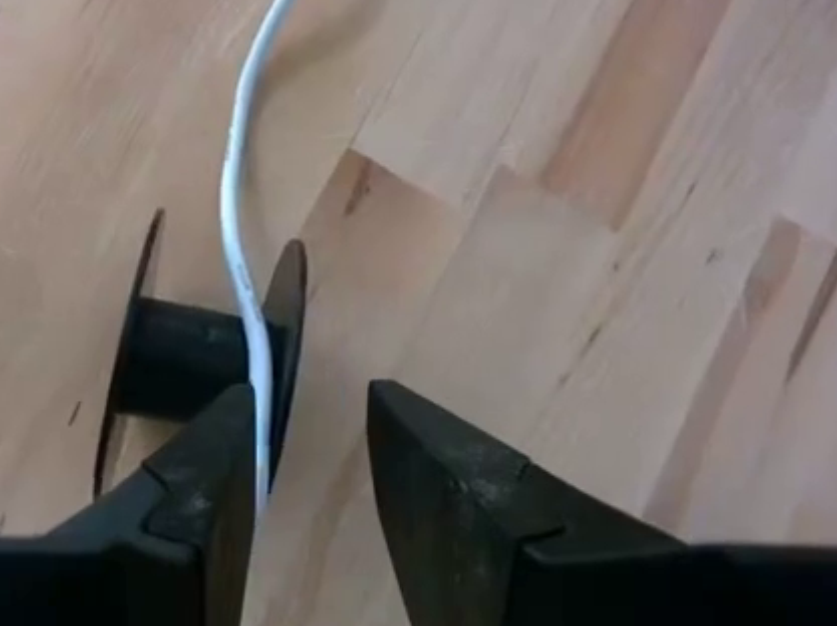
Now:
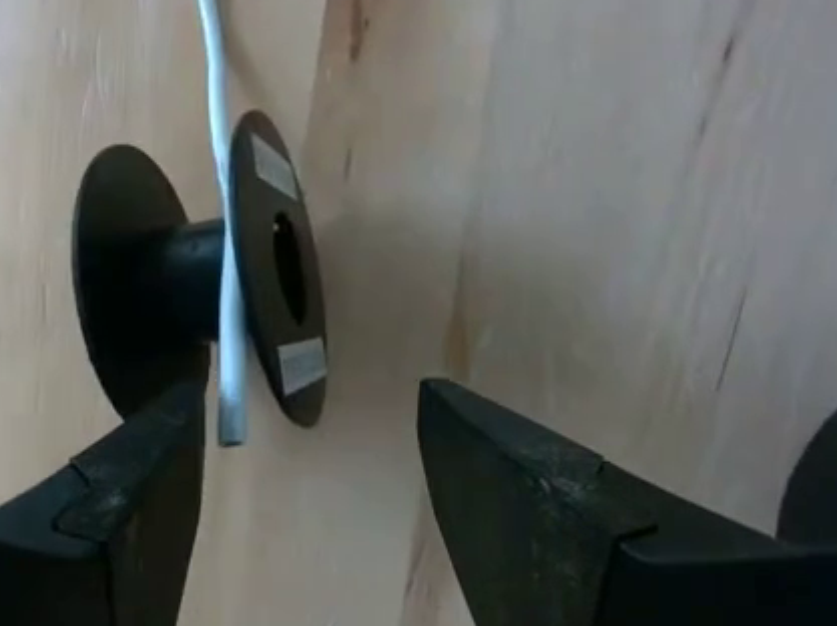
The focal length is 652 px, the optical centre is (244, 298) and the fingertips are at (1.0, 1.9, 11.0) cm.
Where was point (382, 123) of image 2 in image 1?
[349, 275]
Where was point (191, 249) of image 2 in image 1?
[202, 333]
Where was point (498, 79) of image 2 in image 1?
[446, 282]
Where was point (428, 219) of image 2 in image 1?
[360, 367]
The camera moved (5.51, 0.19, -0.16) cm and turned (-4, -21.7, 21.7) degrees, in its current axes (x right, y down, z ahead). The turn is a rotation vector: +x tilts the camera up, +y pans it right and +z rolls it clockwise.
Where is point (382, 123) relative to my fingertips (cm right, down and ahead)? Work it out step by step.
In image 1: (349, 275)
Lens distortion: small
With the camera's turn undone = (349, 275) rotated by (4, 21.7, -21.7) degrees = (599, 129)
Disparity in x = 599 - 382 = 217 px
Pixels from centre = 599 - 244 = 355 px
Depth = (focal length · move right - pixels from centre · move ahead) / disparity = (652 · 5.51 - 355 · (-0.16)) / 217 = (3592.52 - (-56.8)) / 217 = 3649.32 / 217 = 16.8 cm
Right of the camera = (x - centre x) · depth / focal length = (382 - 244) · 16.8 / 652 = 3.6 cm
Down from the camera = (y - centre y) · depth / focal length = (123 - 298) · 16.8 / 652 = -4.5 cm
Offset = (right, down, depth) - fingertips = (3.6, -4.5, 16.8) - (1.0, 1.9, 11.0) = (2.6, -6.4, 5.8) cm
Between the fingers? no
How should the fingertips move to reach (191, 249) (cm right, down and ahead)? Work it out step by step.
In image 1: (202, 333)
Lens distortion: small
With the camera's turn undone = (202, 333) rotated by (4, 21.7, -21.7) degrees = (458, 254)
Disparity in x = 458 - 191 = 267 px
Pixels from centre = 458 - 244 = 214 px
Depth = (focal length · move right - pixels from centre · move ahead) / disparity = (652 · 5.51 - 214 · (-0.16)) / 267 = (3592.52 - (-34.24)) / 267 = 3626.76 / 267 = 13.6 cm
Right of the camera = (x - centre x) · depth / focal length = (191 - 244) · 13.6 / 652 = -1.1 cm
Down from the camera = (y - centre y) · depth / focal length = (249 - 298) · 13.6 / 652 = -1.0 cm
Offset = (right, down, depth) - fingertips = (-1.1, -1.0, 13.6) - (1.0, 1.9, 11.0) = (-2.1, -2.9, 2.6) cm
Between the fingers? no
